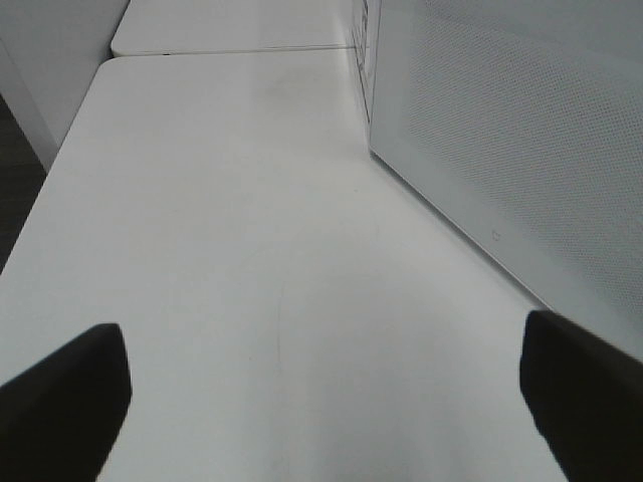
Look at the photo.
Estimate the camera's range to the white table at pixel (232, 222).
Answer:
About 48.2 centimeters.
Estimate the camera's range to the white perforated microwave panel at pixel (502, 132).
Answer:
About 36.6 centimeters.
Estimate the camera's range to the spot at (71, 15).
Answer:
About 60.7 centimeters.
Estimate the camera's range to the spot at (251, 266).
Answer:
About 44.5 centimeters.
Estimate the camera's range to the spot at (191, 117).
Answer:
About 59.6 centimeters.
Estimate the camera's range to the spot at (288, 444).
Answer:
About 34.1 centimeters.
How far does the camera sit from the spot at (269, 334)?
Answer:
About 39.8 centimeters.
